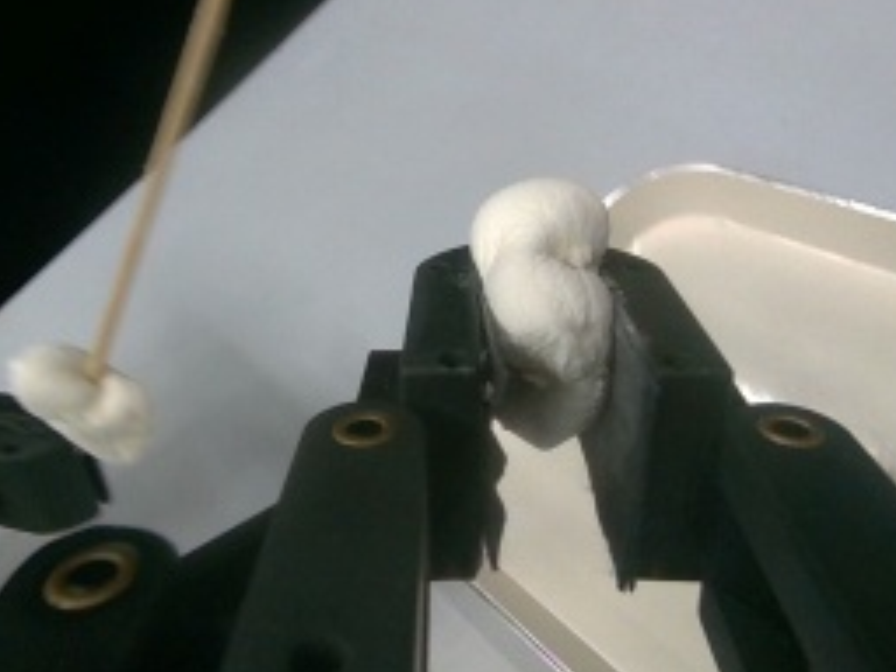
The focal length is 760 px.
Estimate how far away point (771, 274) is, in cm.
23.6
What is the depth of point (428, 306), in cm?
9.2
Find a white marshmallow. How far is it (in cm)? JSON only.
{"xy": [537, 239], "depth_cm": 10.2}
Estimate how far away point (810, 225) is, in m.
0.231
